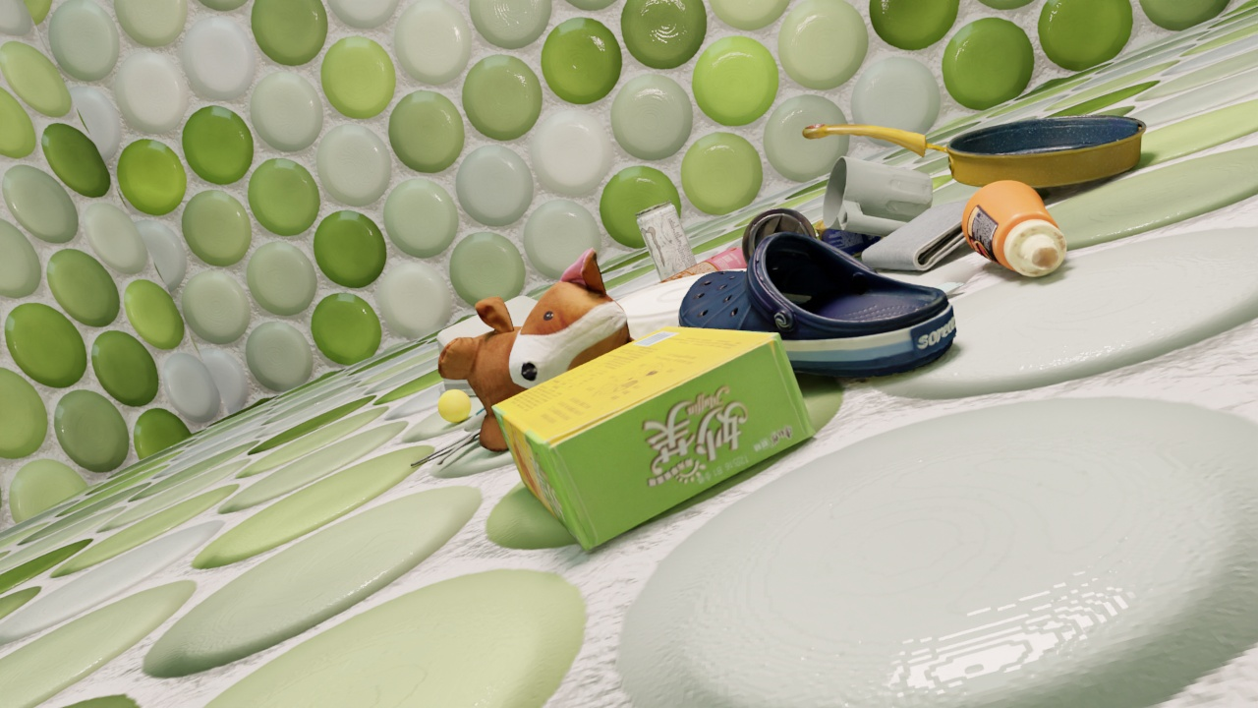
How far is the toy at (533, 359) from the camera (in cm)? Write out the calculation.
Edges: (444, 379), (592, 249)
Physical size ≈ 17.7 cm
Size in pixels = √((592 − 444)² + (379 − 249)²) = 197 px
Focal length ≈ 900 px
Depth = focal length × physical size / size in pixels = 900 × 17.7 / 197 = 80.9 cm
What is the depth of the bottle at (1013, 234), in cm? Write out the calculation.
Edges: (963, 234), (1063, 234)
Physical size ≈ 7.9 cm
Size in pixels = 1063 − 963 = 100 px
Depth = focal length × physical size / size in pixels = 900 × 7.9 / 100 = 71.1 cm
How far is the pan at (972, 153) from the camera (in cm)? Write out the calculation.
Edges: (805, 138), (1145, 127)
Physical size ≈ 38.3 cm
Size in pixels = √((1145 − 805)² + (138 − 127)²) = 340 px
Depth = focal length × physical size / size in pixels = 900 × 38.3 / 340 = 101.4 cm
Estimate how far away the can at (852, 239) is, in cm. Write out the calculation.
Edges: (817, 226), (880, 239)
Physical size ≈ 8.3 cm
Size in pixels = √((880 − 817)² + (239 − 226)²) = 64 px
Depth = focal length × physical size / size in pixels = 900 × 8.3 / 64 = 116.7 cm
